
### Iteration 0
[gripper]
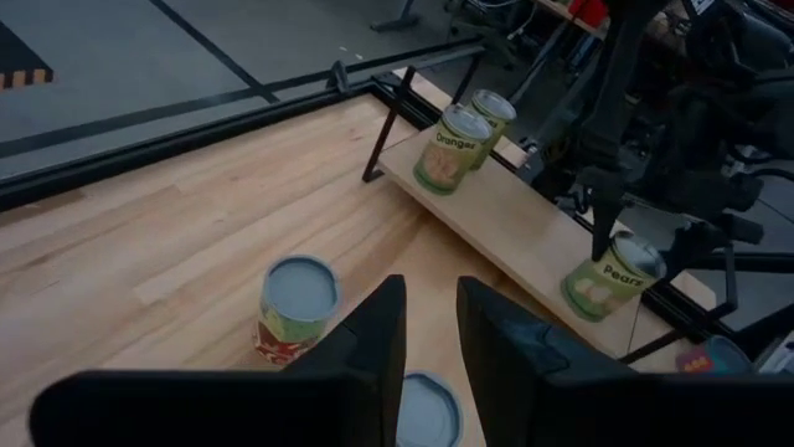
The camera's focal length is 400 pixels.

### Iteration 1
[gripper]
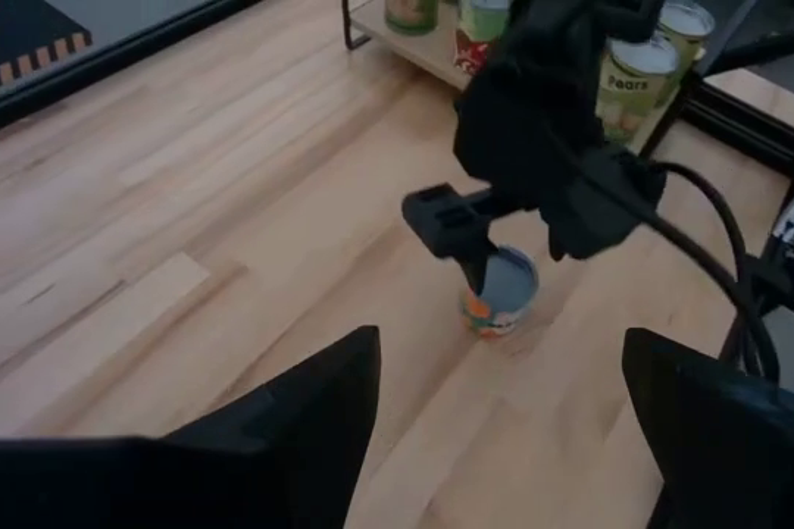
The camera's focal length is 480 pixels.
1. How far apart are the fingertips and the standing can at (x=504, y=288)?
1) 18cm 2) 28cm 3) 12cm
2
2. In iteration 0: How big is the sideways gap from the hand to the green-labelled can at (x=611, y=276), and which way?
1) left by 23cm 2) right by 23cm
2
